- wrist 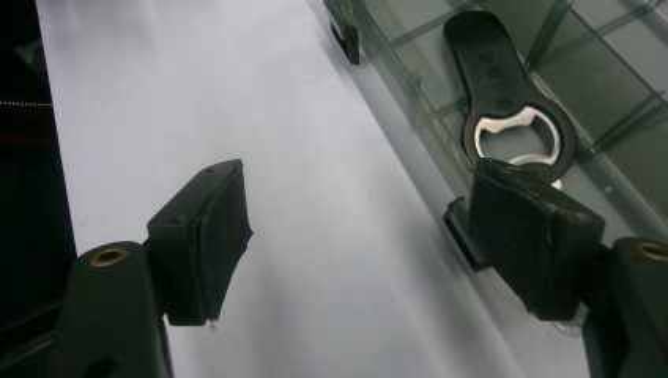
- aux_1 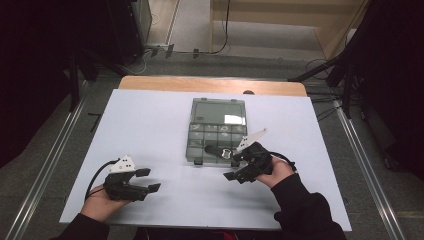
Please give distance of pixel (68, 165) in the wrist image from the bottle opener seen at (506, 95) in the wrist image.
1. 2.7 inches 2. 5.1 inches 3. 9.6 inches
3
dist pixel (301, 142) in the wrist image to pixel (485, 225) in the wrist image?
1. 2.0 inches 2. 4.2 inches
2
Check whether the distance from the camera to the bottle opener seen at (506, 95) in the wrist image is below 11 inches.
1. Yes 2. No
1
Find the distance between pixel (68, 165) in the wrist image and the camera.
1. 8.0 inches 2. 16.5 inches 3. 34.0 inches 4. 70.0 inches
1
